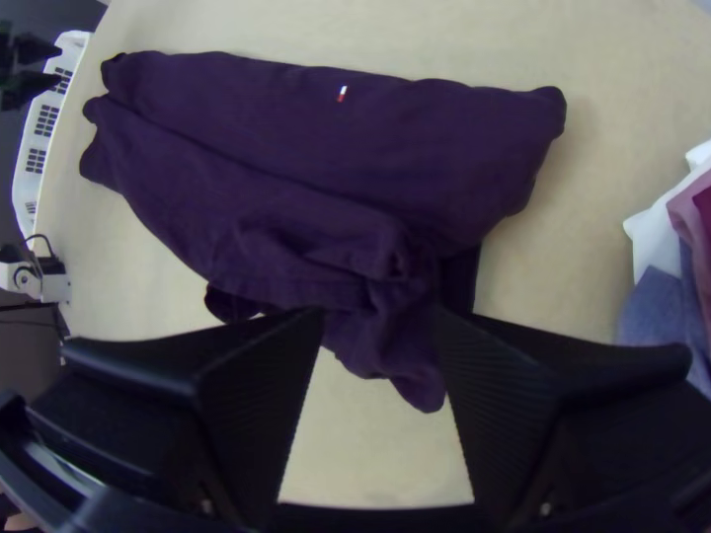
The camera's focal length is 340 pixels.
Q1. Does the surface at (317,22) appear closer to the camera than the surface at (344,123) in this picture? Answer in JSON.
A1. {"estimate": false}

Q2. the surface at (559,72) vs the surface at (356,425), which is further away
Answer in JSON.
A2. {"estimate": "surface at (356,425)"}

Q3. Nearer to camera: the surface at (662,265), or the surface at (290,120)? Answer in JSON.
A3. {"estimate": "surface at (662,265)"}

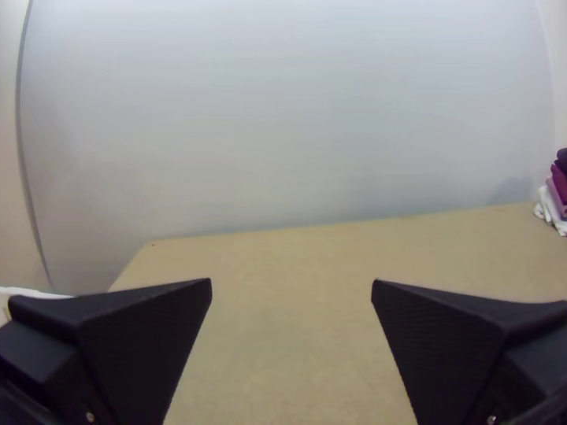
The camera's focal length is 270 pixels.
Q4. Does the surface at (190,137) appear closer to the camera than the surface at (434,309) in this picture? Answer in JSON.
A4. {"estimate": false}

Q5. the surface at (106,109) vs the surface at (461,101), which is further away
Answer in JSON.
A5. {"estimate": "surface at (461,101)"}

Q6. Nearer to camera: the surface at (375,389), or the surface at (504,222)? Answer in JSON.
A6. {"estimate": "surface at (375,389)"}

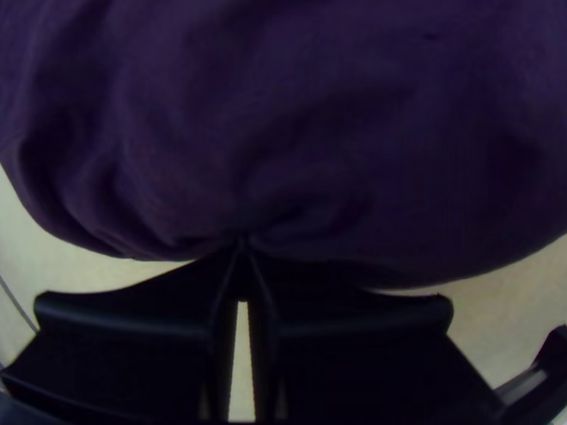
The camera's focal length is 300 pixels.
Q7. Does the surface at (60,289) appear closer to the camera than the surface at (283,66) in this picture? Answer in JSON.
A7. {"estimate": false}

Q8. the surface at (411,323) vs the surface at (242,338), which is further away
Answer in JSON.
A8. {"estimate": "surface at (242,338)"}

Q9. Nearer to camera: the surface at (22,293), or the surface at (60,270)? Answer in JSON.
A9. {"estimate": "surface at (60,270)"}

